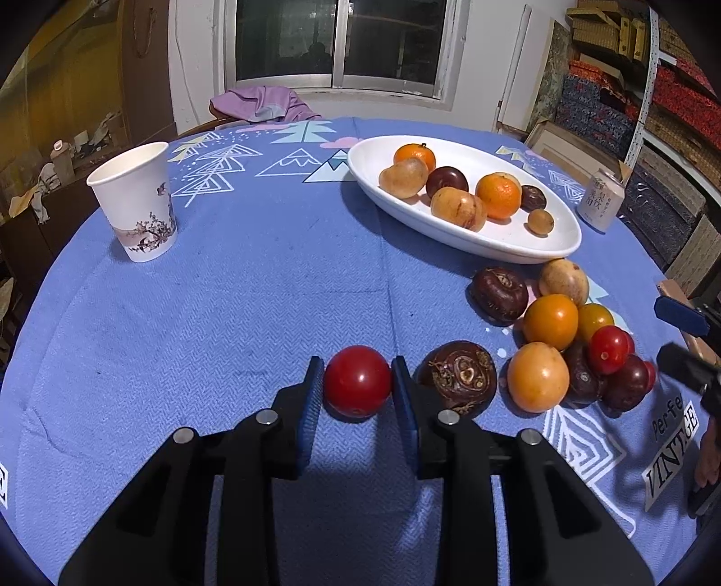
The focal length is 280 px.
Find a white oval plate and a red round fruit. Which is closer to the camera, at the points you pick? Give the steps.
White oval plate: at (476, 163), depth ≈ 32.4 cm
Red round fruit: at (356, 381), depth ≈ 10.8 cm
Compare the depths: 10.8 < 32.4
Closer: red round fruit
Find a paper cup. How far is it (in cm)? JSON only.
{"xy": [131, 186], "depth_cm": 13.4}
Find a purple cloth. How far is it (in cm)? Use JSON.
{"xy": [259, 102], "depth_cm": 79.6}
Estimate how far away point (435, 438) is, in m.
0.072
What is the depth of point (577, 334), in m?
0.146
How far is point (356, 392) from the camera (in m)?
0.107
